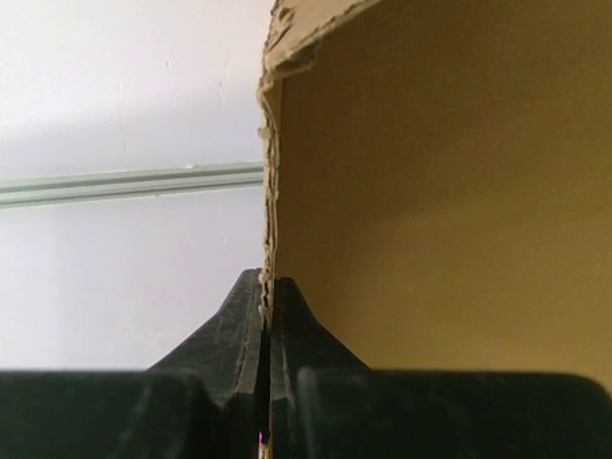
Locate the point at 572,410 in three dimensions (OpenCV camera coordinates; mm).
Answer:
(17, 12, 34)

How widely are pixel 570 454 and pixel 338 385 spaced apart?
15 mm

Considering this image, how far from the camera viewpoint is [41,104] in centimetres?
59.2

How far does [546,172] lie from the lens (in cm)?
18.8

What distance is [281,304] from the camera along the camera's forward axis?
11.9 cm

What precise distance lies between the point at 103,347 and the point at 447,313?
0.596 meters

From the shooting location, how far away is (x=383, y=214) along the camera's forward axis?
7.44 inches

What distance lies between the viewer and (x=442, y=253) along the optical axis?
0.197 m

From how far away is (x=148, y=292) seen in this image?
73.1 cm

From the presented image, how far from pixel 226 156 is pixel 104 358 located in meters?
0.345

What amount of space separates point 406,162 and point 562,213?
6.3 centimetres

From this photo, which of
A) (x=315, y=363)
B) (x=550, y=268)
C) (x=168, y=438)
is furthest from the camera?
(x=550, y=268)

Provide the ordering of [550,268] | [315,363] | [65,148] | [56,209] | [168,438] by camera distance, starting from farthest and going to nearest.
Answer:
[56,209] > [65,148] > [550,268] > [315,363] > [168,438]

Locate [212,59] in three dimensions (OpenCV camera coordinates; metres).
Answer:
(-0.109, -0.197, 0.596)

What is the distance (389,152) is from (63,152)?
24.79 inches

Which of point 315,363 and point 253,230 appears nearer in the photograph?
point 315,363

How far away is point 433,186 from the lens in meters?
0.187

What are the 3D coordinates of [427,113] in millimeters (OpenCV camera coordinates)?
(41, -39, 177)

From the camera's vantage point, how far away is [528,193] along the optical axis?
19.0 cm

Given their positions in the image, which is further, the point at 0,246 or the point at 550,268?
the point at 0,246

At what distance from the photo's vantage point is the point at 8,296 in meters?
0.683

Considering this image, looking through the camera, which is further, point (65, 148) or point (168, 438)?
point (65, 148)
